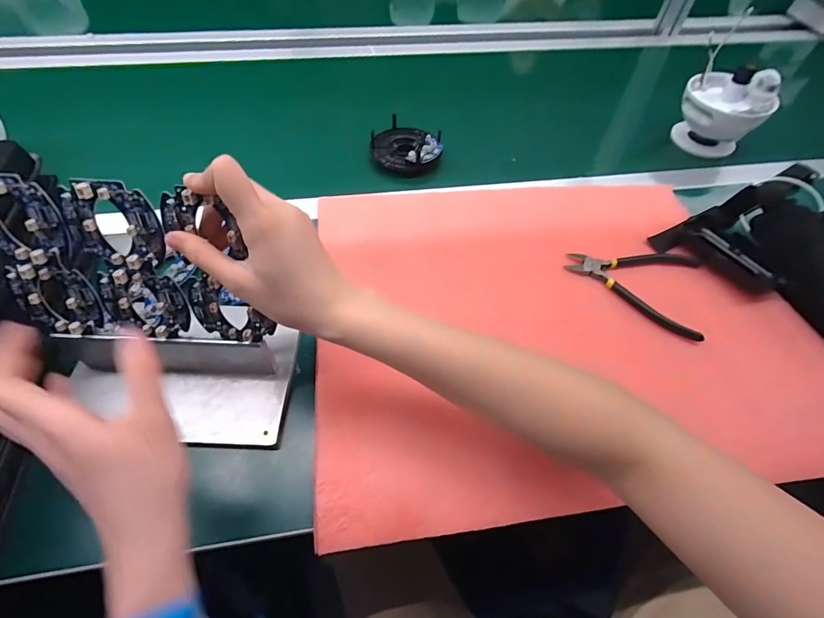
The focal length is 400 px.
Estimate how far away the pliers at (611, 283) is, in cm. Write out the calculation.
Edge pixels: (564, 267), (700, 266)
Actual size across the view ≈ 15.5 cm
Apparent size = √((700 − 564)² + (267 − 266)²) = 136 px
Depth = focal length × actual size / apparent size = 400 × 15.5 / 136 = 45.6 cm
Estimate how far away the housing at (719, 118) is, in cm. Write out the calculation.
Edge pixels: (681, 105), (780, 105)
Actual size across the view ≈ 15.7 cm
Apparent size = 780 − 681 = 99 px
Depth = focal length × actual size / apparent size = 400 × 15.7 / 99 = 63.4 cm
